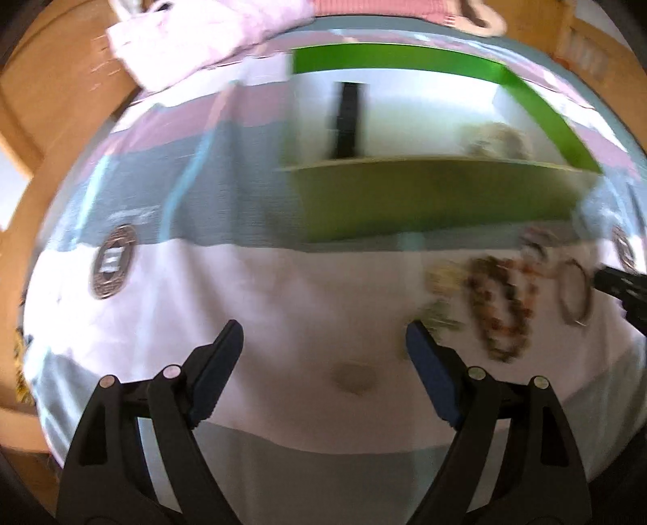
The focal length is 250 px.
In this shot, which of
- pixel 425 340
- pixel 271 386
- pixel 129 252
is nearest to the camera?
pixel 425 340

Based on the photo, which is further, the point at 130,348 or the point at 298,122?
the point at 298,122

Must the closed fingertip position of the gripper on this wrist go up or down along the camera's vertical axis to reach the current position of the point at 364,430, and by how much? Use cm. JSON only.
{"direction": "down", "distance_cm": 6.6}

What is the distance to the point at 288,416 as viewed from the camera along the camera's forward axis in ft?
0.407

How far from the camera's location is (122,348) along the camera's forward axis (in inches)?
5.76

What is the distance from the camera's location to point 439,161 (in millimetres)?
108

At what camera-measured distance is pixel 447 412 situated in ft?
0.208

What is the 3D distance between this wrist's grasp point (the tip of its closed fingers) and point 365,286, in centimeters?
4.0

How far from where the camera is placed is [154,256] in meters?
0.181

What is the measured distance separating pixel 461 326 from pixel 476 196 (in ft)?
0.276

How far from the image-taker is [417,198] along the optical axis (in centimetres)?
13.7

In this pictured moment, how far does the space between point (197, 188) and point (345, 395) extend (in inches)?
8.27

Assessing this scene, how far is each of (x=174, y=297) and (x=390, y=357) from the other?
0.517 ft

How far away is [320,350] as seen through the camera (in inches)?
5.54

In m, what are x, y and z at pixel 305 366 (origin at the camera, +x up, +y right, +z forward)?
(-0.065, -0.010, 0.137)

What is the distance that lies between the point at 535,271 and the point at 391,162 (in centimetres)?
15.4

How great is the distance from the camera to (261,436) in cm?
11.8

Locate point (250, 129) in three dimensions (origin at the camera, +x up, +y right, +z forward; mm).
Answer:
(142, -81, 242)

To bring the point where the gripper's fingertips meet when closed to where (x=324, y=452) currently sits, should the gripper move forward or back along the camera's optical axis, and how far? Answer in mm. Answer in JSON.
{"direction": "back", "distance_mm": 18}

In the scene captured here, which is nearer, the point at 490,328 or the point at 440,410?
the point at 440,410

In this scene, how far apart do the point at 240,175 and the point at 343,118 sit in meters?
0.105

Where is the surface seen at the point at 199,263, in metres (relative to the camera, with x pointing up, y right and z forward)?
(-0.005, -0.094, 0.172)

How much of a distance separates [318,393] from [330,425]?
0.021m

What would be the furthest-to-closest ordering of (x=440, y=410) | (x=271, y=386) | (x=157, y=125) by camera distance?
(x=157, y=125), (x=271, y=386), (x=440, y=410)

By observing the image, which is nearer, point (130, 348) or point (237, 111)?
point (130, 348)

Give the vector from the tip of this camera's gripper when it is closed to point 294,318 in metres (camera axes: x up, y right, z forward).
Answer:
(-0.003, -0.017, 0.020)

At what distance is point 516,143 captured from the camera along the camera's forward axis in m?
0.163
